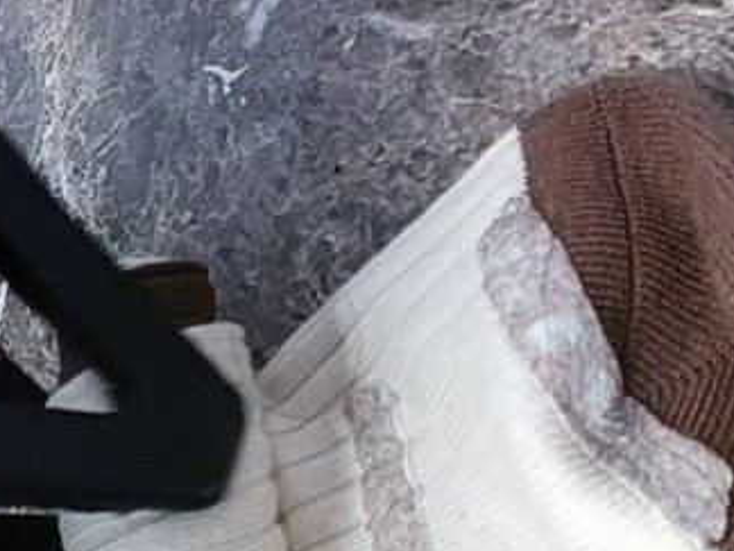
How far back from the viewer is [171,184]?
159mm

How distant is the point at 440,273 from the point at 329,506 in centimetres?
3.1

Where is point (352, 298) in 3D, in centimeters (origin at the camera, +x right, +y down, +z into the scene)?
(-0.2, 0.3, 10.3)

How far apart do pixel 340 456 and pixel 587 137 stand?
4.8cm

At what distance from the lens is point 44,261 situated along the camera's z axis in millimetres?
82

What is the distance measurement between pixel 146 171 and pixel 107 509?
10.6cm

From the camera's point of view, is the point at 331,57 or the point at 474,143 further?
the point at 331,57

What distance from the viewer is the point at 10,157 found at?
0.084 m

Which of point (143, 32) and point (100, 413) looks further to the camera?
point (143, 32)

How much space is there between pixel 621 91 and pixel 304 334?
0.177ft

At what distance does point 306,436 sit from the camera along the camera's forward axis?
0.098 meters

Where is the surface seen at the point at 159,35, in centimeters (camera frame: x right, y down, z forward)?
(-5.0, -6.1, 18.3)

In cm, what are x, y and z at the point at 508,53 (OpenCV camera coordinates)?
(2.0, -3.1, 10.5)

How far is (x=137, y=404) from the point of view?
8.3 cm

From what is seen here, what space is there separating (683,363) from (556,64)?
0.152 feet

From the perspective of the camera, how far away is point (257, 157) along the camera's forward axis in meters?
0.140

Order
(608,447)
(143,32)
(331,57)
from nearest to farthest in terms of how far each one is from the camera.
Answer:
(608,447) → (331,57) → (143,32)

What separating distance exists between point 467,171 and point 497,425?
0.033m

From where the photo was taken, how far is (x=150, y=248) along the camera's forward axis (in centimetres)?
15.8

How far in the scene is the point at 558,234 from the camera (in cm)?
8.1

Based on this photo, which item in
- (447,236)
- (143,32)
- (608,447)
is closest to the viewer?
(608,447)

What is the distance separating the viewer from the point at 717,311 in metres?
0.067
